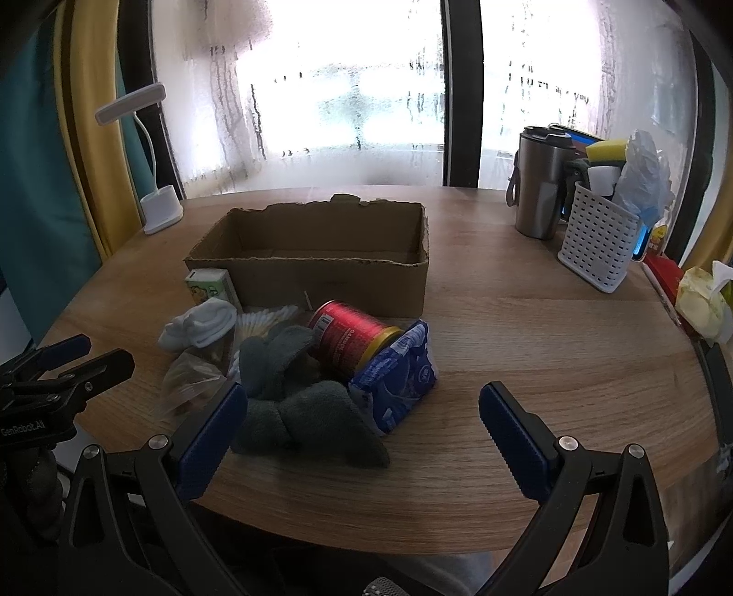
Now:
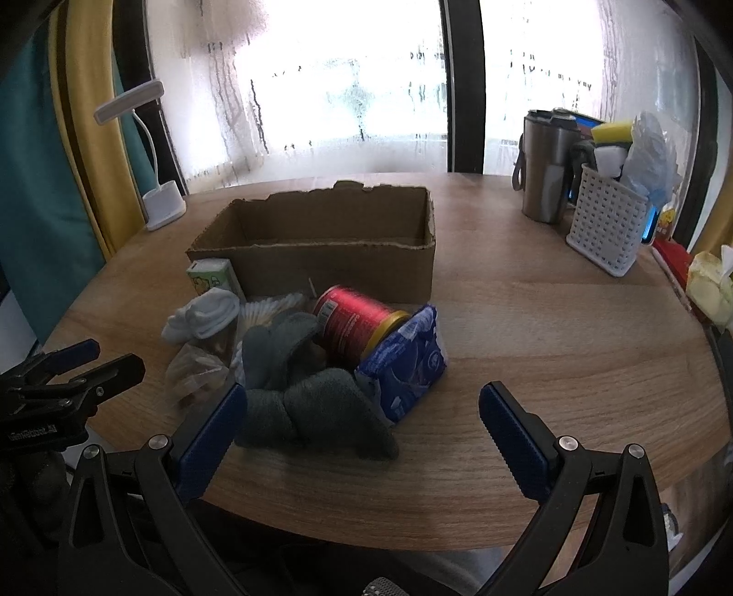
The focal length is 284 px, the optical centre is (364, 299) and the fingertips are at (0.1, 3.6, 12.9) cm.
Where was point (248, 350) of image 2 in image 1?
[245, 360]
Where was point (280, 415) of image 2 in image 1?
[274, 423]
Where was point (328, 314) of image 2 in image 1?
[323, 328]
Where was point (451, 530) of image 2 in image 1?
[437, 535]
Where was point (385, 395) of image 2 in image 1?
[377, 407]
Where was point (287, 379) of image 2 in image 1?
[281, 389]
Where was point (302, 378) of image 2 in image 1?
[297, 389]
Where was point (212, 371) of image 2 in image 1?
[209, 380]
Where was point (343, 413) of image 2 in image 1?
[336, 421]
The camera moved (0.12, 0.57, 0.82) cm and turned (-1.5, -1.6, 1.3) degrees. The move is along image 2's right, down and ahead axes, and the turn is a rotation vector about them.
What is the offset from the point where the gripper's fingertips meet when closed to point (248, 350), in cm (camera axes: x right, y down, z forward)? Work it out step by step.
In image 1: (245, 360)
Lens distortion: small
Without the rotation = (245, 360) rotated by (1.5, 1.6, -1.3) degrees = (256, 354)
Parallax in x = 256 - 248 = 8 px, too small to triangulate
Depth by eye ≈ 20.0 cm
Right of the camera ≈ -8.7 cm
Down from the camera ≈ 3.8 cm
Offset = (right, down, depth) - fingertips = (-8.7, 3.8, 20.0) - (0.1, 3.6, 12.9) = (-8.8, 0.2, 7.1) cm
Between the fingers? no
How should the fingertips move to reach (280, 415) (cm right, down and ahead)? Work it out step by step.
In image 1: (274, 423)
Lens distortion: too large to triangulate
Depth by eye ≈ 15.8 cm
Right of the camera ≈ -5.1 cm
Down from the camera ≈ 7.1 cm
Offset = (right, down, depth) - fingertips = (-5.1, 7.1, 15.8) - (0.1, 3.6, 12.9) = (-5.2, 3.5, 2.9) cm
Between the fingers? no
